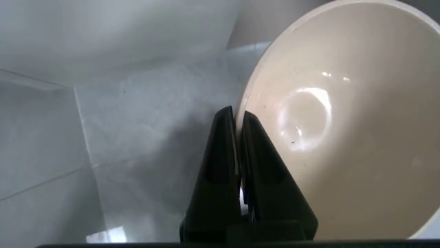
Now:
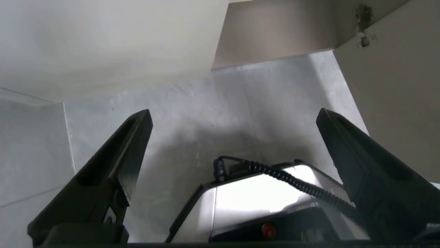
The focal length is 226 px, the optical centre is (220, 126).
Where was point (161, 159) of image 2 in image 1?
[174, 142]
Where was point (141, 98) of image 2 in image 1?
[152, 81]
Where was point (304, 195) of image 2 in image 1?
hidden
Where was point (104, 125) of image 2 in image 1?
[116, 109]
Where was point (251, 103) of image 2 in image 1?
hidden
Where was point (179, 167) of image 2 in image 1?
[191, 150]
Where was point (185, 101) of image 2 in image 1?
[197, 83]
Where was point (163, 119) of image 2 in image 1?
[175, 102]
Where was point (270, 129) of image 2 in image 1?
hidden
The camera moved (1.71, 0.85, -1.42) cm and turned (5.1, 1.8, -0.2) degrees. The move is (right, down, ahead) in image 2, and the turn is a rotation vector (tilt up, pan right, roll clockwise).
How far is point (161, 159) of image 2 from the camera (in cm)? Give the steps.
Same point in image 1: (174, 142)
Lens distortion: small
Corrected for the turn = (174, 142) rotated by (-5.1, -1.8, 0.2) degrees = (166, 162)
Shift in x = 166 - 161 = 5 px, too small to triangulate
Estimated depth ≈ 67.6 cm
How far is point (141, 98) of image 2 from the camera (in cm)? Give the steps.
Same point in image 1: (152, 81)
Lens distortion: small
Corrected for the turn = (152, 81) rotated by (-5.1, -1.8, 0.2) degrees = (145, 101)
Shift in x = 145 - 141 = 4 px, too small to triangulate
Estimated depth ≈ 65.6 cm
